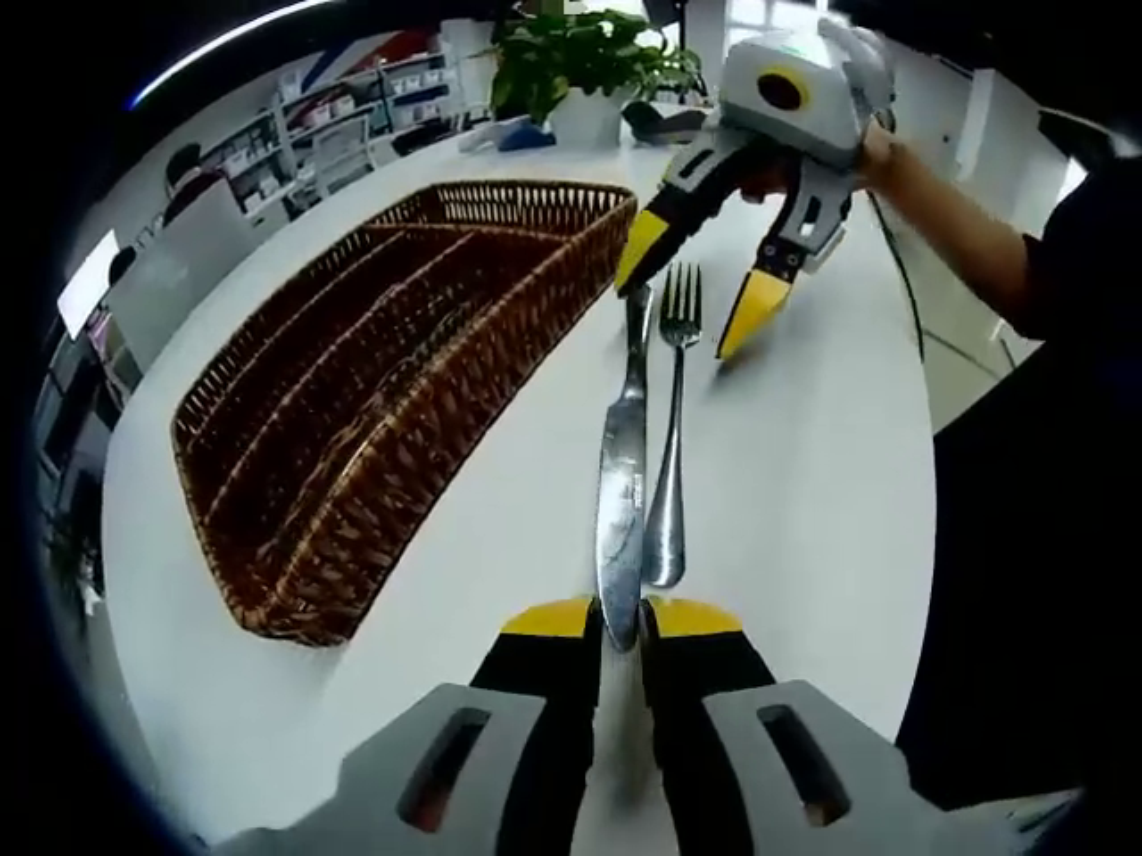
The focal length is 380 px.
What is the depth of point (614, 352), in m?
0.211
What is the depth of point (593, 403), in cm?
19.0
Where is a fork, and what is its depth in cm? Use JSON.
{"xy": [680, 316], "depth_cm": 22.7}
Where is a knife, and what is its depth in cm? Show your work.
Location: (625, 428)
Edges: (600, 466), (644, 467)
Apparent size = √((644 − 600)² + (467 − 466)²) = 44 px
True size ≈ 1.9 cm
Distance from the camera = focal length × true size / apparent size = 380 × 1.9 / 44 = 16.4 cm
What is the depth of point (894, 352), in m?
0.216
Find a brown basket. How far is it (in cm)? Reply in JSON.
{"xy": [339, 411], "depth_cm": 17.4}
